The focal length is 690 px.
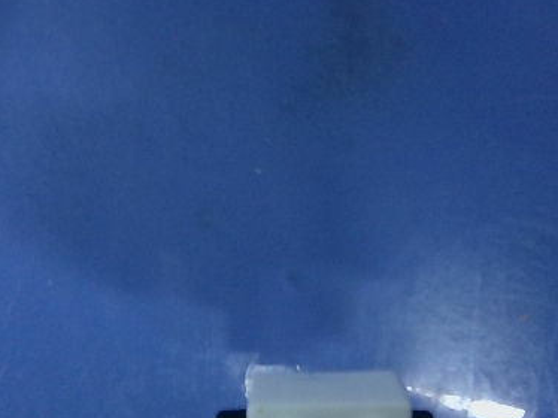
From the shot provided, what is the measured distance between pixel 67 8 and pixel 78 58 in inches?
0.56

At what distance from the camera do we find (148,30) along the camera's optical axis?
0.642 feet

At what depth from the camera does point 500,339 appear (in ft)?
0.682

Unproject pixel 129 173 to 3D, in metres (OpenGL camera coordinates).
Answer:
(-0.044, 0.010, -0.202)

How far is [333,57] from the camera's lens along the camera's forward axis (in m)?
0.196

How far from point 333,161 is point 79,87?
7.6cm

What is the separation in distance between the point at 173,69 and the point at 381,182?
68 millimetres

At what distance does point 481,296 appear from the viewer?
0.676ft

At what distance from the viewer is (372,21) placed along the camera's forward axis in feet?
0.638

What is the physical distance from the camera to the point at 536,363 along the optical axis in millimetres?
209

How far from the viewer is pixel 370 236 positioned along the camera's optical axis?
20.3 cm

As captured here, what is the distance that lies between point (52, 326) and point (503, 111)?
14.7 centimetres

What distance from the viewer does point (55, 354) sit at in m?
0.211

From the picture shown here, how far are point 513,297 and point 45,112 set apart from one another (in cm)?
14.8

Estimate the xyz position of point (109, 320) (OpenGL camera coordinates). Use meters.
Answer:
(-0.051, -0.033, -0.209)

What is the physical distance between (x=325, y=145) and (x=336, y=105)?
0.039ft

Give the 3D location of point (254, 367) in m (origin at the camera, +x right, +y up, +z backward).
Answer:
(-0.007, -0.048, -0.210)

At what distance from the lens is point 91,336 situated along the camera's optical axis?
0.689ft
